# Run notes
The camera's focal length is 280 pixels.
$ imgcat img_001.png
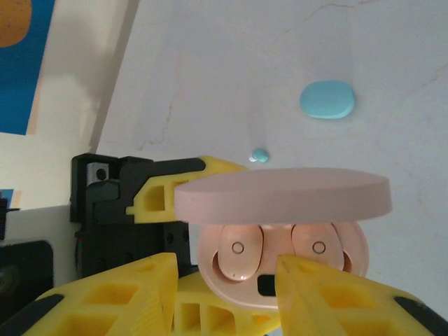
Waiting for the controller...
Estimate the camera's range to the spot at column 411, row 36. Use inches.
11.1 in

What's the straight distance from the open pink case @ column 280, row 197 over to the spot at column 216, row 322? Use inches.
2.7 in

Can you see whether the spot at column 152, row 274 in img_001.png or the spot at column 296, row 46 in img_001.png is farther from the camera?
the spot at column 296, row 46 in img_001.png

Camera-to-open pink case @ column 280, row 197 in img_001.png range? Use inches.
2.4 in

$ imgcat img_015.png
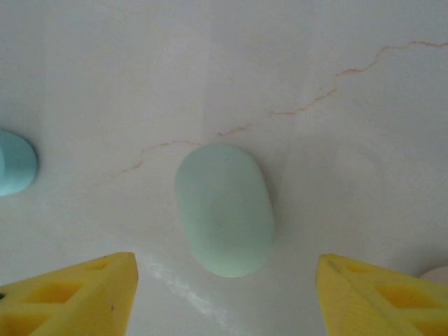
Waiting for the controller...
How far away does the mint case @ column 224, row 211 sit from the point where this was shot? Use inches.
4.6 in

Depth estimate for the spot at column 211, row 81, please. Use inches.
5.6 in

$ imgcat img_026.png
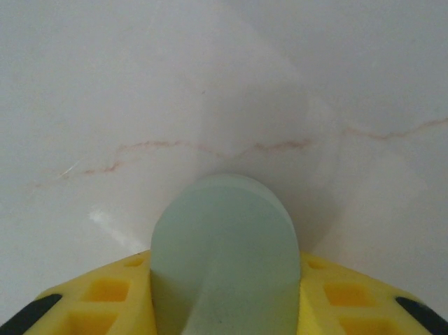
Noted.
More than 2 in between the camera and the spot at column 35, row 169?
yes

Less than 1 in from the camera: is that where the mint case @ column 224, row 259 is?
no

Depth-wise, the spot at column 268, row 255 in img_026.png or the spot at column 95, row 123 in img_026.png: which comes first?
the spot at column 268, row 255 in img_026.png

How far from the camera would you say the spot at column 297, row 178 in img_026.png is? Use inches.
3.5 in

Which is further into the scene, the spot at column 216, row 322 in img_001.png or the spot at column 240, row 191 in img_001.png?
the spot at column 216, row 322 in img_001.png

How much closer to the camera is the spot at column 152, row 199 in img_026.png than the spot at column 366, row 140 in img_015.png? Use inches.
1.1 in

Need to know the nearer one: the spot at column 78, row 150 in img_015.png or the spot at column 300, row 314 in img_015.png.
the spot at column 300, row 314 in img_015.png

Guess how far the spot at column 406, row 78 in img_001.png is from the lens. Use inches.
11.1 in

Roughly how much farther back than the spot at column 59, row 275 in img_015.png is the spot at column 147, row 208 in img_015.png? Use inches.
3.2 in

